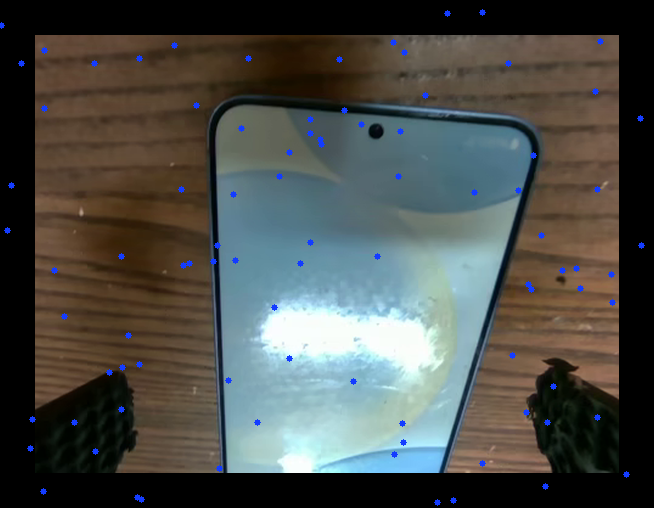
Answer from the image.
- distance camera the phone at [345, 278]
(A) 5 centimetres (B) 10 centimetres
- (B)
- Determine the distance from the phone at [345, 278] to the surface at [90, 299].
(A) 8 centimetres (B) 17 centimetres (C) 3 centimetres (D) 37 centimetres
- (A)
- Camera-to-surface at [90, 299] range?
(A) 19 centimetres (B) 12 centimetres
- (B)
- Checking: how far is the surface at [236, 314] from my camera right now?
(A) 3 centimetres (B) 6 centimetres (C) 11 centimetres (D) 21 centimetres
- (C)
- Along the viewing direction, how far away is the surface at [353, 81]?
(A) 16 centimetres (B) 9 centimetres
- (B)
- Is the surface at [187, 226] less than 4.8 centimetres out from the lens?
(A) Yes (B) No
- (B)
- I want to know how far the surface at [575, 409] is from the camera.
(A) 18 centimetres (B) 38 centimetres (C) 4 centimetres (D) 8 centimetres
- (D)
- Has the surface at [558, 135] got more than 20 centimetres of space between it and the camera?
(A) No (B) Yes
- (A)
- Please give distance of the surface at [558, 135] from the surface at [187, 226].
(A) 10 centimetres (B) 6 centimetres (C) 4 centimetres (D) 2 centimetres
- (A)
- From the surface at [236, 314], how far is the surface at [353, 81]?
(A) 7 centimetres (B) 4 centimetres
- (A)
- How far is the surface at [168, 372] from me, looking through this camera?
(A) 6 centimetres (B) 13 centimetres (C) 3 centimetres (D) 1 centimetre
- (B)
